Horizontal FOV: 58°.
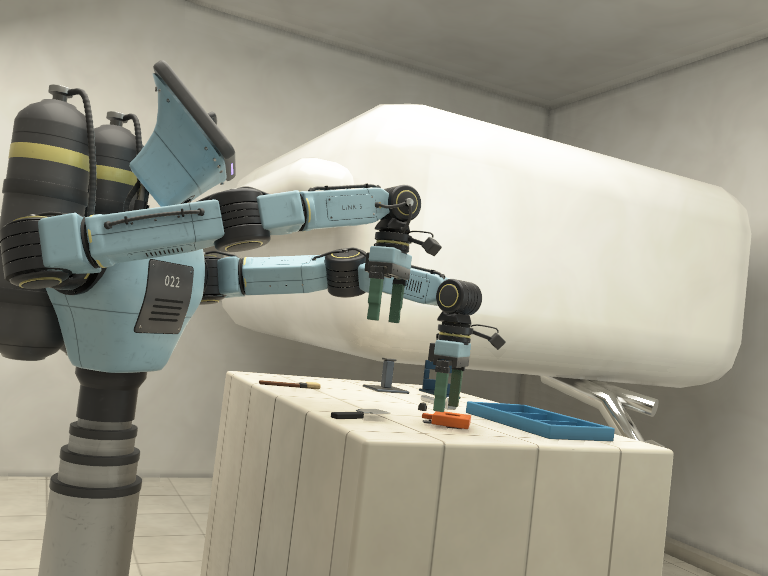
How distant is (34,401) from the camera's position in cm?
352.9

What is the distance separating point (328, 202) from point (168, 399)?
2922 mm

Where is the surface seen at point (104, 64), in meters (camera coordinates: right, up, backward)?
(-1.461, 1.168, -3.655)

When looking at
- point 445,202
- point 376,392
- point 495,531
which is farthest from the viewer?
point 445,202

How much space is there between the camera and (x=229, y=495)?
5.823 feet

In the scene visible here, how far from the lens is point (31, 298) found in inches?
49.48

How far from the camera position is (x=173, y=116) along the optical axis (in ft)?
4.161

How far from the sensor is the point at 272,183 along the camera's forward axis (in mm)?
2217

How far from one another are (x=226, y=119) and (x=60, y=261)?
3.027 m

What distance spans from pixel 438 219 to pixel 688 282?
1150 mm

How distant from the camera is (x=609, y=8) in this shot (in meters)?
3.353

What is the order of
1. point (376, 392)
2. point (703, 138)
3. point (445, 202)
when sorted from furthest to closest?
point (703, 138) → point (445, 202) → point (376, 392)

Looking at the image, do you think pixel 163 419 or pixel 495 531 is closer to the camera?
pixel 495 531

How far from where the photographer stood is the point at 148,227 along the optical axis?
43.92 inches

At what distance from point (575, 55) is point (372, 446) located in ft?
11.202

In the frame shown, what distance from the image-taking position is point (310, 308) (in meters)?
2.481

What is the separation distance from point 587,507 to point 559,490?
0.258 ft

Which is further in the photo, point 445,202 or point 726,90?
point 726,90

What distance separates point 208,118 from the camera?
1248 millimetres

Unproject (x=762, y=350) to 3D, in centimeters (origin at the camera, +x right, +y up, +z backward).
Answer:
(177.0, -29.2, -327.1)

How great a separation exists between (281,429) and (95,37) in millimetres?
2974

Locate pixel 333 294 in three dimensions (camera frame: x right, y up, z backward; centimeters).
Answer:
(-11.1, -1.4, -154.4)
